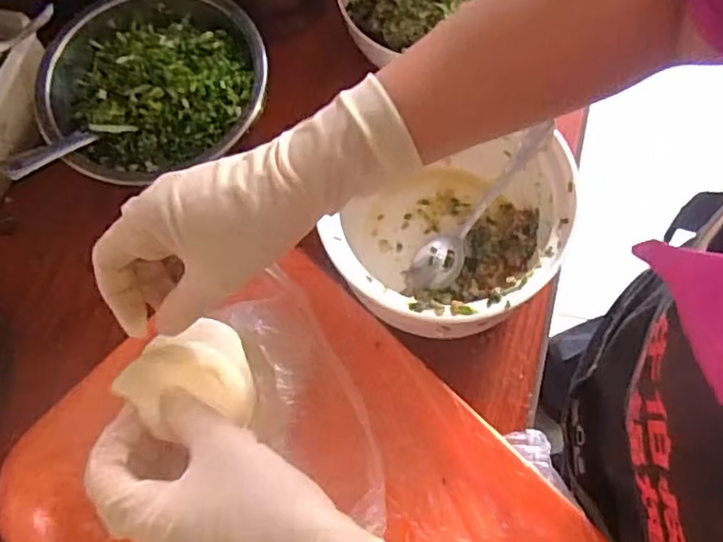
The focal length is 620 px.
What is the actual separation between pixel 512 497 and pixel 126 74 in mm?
419

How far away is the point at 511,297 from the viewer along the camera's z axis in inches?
15.35

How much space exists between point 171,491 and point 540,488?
25.1cm

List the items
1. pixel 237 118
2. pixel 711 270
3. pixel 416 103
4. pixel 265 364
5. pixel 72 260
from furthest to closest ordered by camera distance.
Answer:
pixel 72 260
pixel 237 118
pixel 265 364
pixel 416 103
pixel 711 270

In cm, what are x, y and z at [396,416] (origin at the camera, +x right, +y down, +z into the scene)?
(2.7, 10.7, 46.2)

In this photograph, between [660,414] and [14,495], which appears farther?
[14,495]

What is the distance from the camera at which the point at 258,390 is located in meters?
0.425

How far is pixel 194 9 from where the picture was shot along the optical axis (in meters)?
0.524

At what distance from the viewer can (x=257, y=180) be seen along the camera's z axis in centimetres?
30.6

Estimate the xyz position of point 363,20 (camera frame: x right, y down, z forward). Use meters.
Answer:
(0.003, -0.202, 0.499)

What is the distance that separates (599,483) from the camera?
0.457 meters

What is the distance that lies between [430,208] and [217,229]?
24.5 centimetres

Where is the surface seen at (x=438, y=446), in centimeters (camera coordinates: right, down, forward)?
(5.7, 12.7, 45.2)

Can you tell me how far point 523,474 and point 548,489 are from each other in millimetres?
19

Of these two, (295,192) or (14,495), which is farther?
(14,495)

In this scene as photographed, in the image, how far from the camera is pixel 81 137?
19.72 inches

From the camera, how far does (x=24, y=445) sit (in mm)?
481

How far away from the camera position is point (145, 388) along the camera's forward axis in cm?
35.1

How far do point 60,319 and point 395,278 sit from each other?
0.282 meters

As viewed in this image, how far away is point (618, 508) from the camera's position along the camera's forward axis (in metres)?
0.436

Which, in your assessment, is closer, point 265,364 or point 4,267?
point 265,364

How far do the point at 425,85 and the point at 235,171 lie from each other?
0.102 m

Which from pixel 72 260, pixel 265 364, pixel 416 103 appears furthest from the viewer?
pixel 72 260
